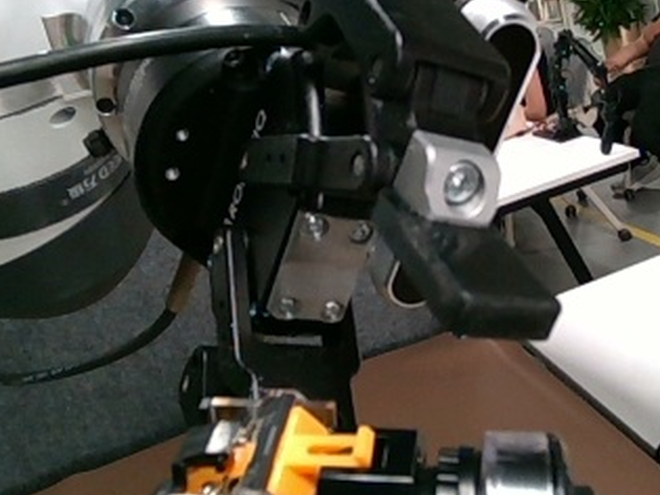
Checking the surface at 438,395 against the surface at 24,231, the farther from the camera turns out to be the surface at 438,395.
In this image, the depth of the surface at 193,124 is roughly 248 millimetres.
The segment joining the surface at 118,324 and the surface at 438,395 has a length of 506 millimetres.
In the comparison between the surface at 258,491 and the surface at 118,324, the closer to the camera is the surface at 258,491.
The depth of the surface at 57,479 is 1347 millimetres.
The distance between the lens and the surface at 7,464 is 1330 millimetres.
